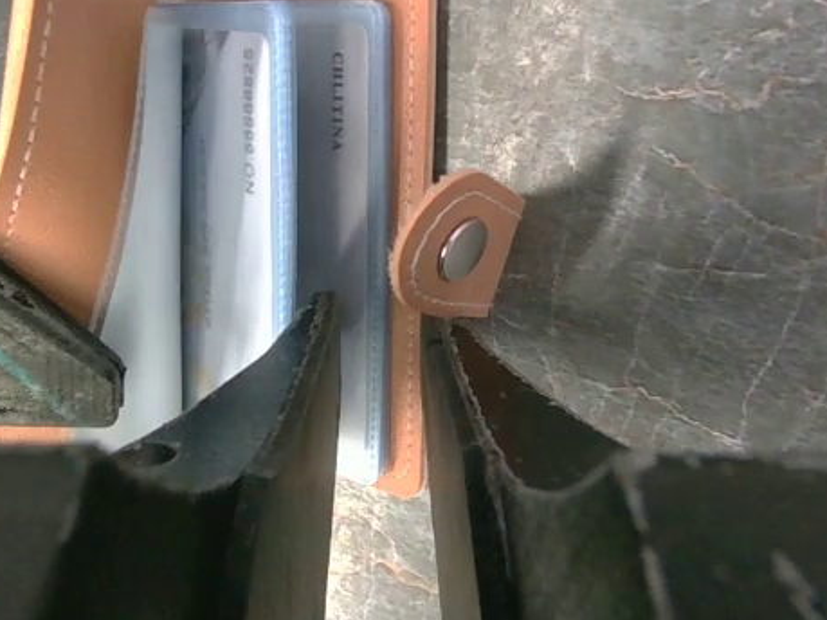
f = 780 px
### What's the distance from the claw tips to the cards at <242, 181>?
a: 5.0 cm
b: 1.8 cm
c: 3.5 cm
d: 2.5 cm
c

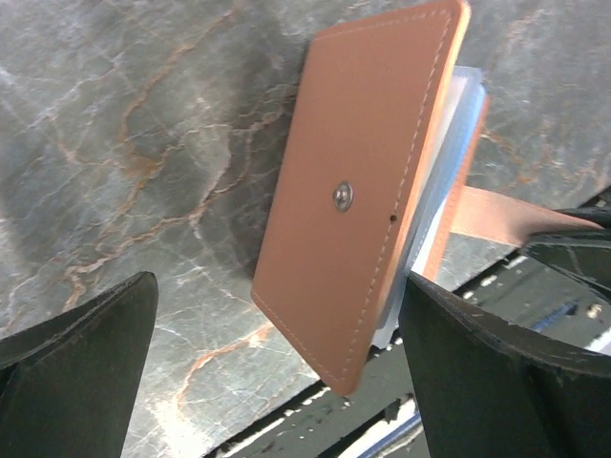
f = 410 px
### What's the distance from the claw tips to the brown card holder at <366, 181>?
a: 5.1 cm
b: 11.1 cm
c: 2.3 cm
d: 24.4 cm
a

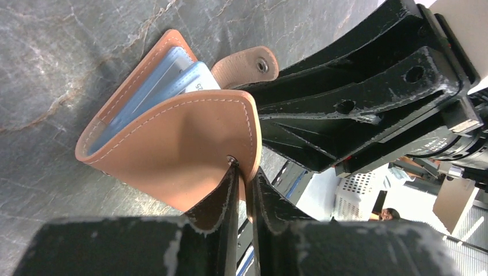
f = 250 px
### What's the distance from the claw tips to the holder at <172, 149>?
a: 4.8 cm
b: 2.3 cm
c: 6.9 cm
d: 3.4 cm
a

